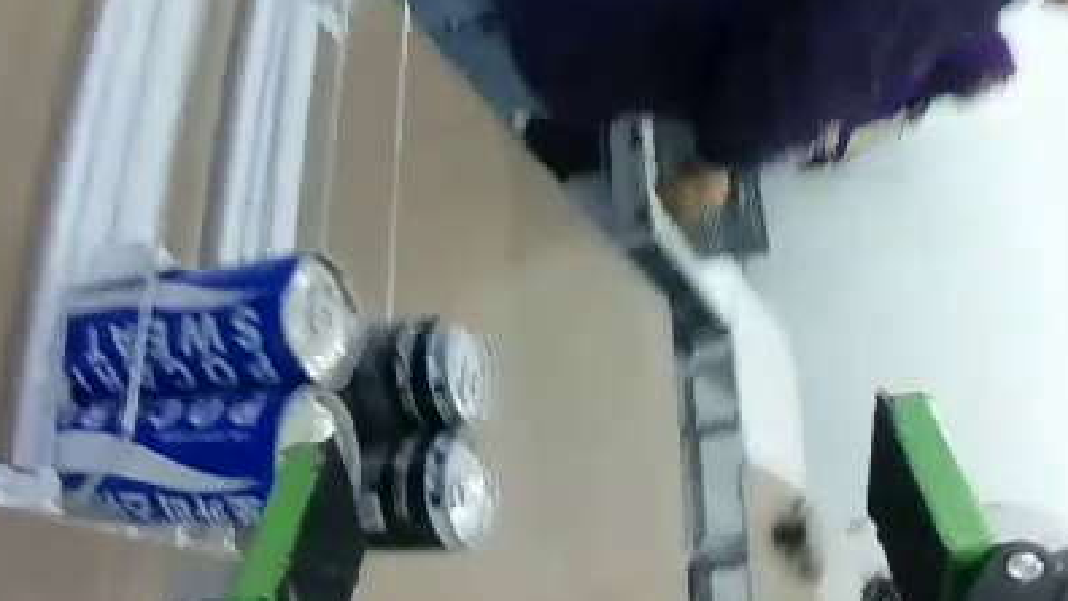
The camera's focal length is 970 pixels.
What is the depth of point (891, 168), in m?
5.114
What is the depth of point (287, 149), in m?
0.594
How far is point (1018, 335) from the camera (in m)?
4.526
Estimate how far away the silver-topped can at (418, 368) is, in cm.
45.8
